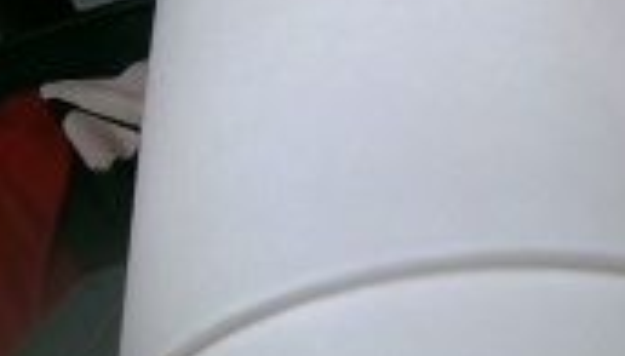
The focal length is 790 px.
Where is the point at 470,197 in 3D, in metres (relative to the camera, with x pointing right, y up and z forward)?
(0.011, -0.001, 0.055)

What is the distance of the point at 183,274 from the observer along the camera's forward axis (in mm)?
61

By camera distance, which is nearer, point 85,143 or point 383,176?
point 383,176

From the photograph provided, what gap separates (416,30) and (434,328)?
0.026 metres

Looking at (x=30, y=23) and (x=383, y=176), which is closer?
(x=383, y=176)

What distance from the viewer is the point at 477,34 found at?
0.064m

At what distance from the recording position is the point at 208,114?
0.069 m

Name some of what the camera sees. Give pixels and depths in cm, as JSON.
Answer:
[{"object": "white paper cup", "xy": [463, 190], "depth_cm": 5.6}]

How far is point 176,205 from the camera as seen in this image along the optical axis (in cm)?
6.7

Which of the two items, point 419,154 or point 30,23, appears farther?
point 30,23

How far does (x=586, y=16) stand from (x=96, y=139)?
0.277 meters

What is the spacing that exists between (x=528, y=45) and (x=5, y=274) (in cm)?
25.5

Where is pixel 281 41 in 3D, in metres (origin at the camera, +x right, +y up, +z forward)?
(-0.002, 0.011, 0.068)

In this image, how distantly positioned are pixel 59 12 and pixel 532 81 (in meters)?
0.492

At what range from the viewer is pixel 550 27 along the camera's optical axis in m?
0.065

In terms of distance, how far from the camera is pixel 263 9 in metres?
0.072

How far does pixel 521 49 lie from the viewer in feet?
0.207

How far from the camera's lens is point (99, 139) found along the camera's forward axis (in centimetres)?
32.2
